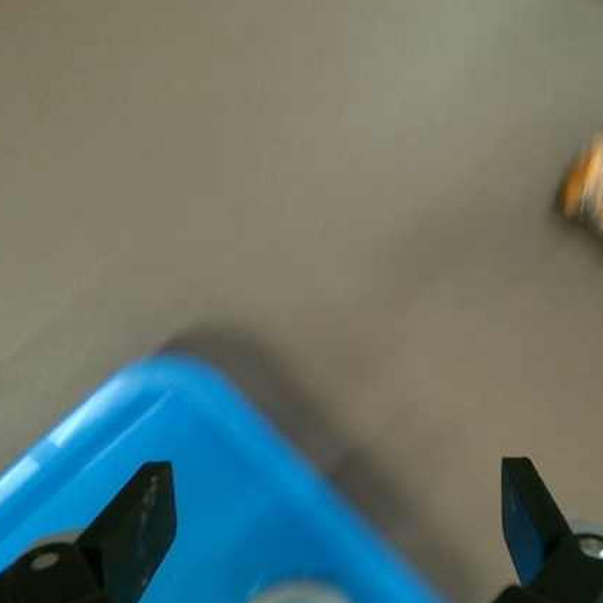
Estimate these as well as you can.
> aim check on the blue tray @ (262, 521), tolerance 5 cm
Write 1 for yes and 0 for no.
0
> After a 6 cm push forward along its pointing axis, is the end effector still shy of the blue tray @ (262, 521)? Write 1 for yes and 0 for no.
1
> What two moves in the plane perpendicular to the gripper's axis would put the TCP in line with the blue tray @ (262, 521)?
4.7 cm left, 8.6 cm down
